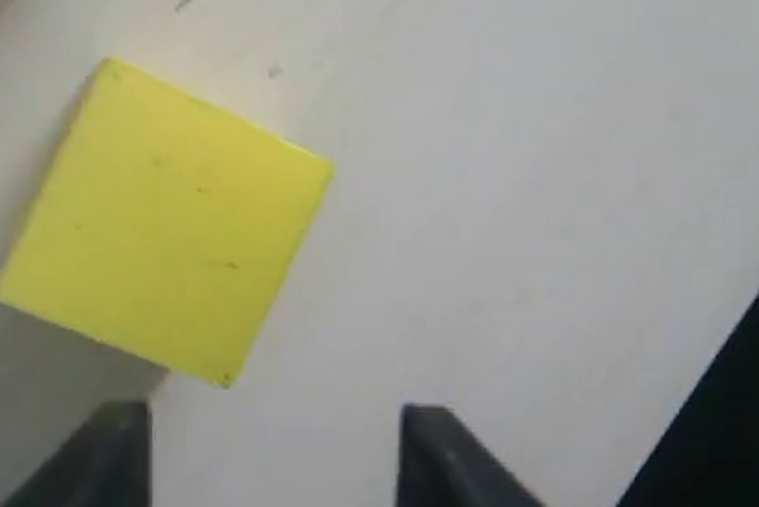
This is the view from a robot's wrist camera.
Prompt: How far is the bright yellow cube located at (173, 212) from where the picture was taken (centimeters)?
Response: 20.9 centimeters.

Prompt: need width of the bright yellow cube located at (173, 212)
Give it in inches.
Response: 2.3 inches.

